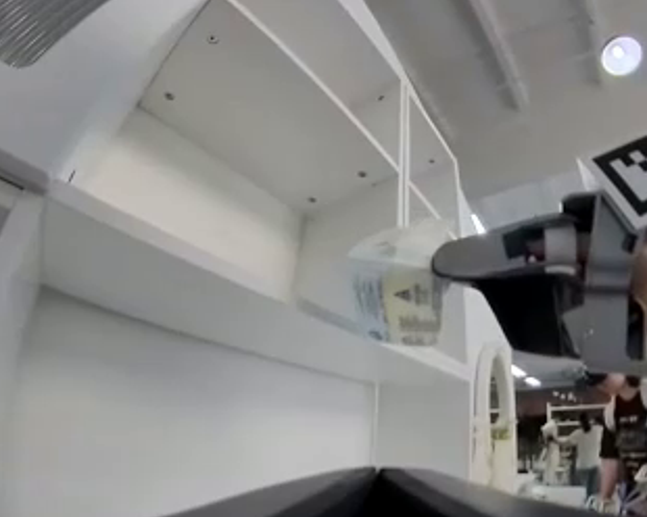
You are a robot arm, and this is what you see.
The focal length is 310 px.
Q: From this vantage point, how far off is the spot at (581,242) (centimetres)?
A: 16.4 centimetres or so.
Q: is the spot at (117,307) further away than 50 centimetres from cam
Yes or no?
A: no
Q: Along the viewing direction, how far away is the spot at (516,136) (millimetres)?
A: Maybe 4581 millimetres.
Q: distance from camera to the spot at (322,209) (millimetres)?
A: Its depth is about 662 millimetres.
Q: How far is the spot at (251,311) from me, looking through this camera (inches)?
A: About 12.5 inches.
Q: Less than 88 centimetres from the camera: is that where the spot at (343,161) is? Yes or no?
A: yes
